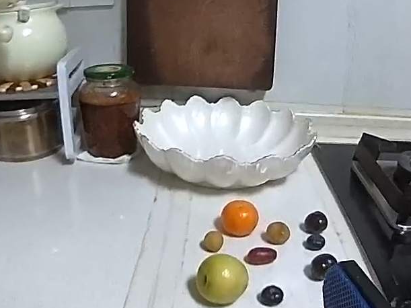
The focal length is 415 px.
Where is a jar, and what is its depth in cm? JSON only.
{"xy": [107, 111], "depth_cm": 65.0}
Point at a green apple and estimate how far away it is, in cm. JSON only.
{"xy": [223, 278], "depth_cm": 36.1}
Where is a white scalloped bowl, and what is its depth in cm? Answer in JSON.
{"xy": [224, 140], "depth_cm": 73.6}
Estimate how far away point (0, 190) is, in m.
0.59
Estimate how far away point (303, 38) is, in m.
0.72
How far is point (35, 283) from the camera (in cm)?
40.3
